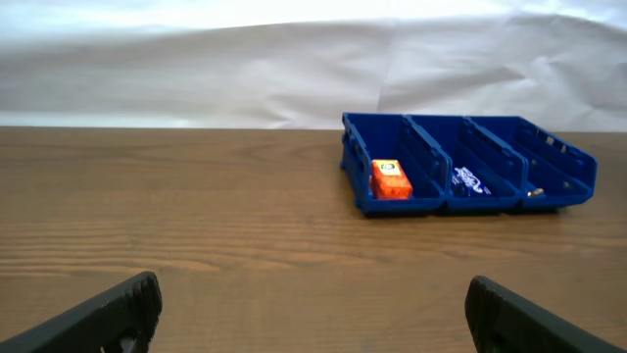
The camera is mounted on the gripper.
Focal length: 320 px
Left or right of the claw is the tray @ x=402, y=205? right
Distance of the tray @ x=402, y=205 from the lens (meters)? 0.385 m
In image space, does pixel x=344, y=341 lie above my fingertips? no
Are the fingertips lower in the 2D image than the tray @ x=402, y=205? yes
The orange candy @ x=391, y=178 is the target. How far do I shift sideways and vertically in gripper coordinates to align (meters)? 0.087 m right, 0.106 m down
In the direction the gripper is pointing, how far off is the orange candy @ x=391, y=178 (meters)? 0.291 m
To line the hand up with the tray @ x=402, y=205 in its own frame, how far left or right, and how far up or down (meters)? 0.099 m right, 0.128 m down
